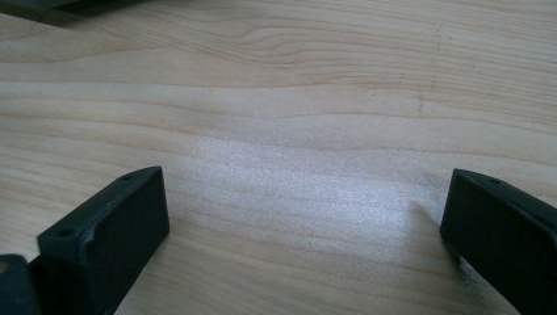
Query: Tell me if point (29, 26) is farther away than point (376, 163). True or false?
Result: True
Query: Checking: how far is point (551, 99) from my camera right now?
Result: 12.3 centimeters.
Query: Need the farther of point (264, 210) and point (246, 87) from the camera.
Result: Point (246, 87), it's more distant.
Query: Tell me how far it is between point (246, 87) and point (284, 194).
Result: Best guess: 5.5 centimeters.
